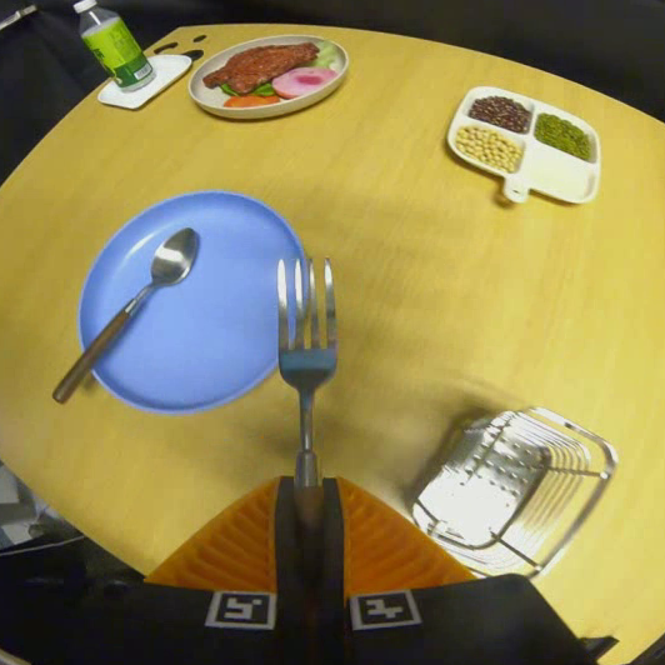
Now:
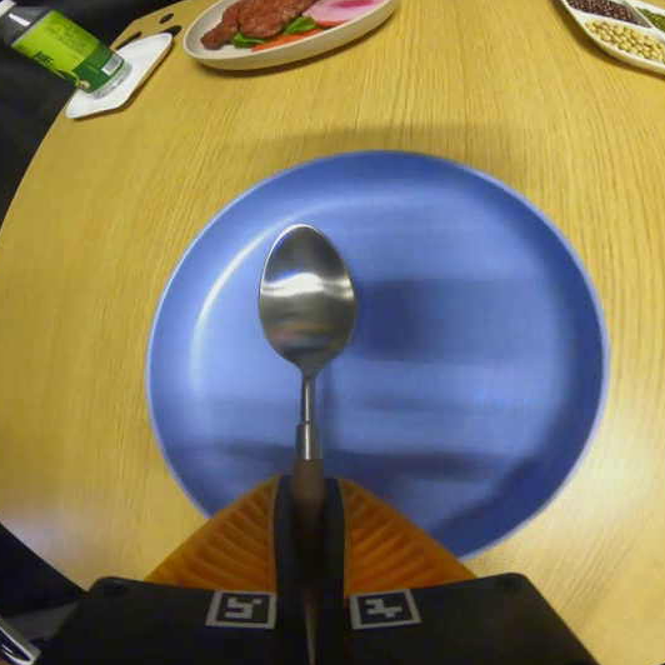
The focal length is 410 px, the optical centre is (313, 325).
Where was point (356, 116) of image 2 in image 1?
[256, 169]
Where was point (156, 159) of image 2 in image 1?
[140, 158]
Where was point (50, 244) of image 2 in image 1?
[54, 190]
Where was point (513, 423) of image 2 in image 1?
[241, 349]
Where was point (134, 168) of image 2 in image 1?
[125, 159]
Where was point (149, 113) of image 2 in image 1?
[150, 120]
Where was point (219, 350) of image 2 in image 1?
[124, 279]
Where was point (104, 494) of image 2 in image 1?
[28, 352]
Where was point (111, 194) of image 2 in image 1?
[105, 171]
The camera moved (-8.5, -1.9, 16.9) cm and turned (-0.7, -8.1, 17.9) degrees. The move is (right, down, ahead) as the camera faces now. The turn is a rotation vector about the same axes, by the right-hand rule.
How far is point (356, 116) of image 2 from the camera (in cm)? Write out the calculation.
Same point in image 1: (256, 169)
Lens distortion: too large to triangulate
Depth by eye ~ 22.7 cm
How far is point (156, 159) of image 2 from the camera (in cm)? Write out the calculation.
Same point in image 1: (140, 158)
Lens distortion: too large to triangulate
Depth by eye ~ 28.5 cm
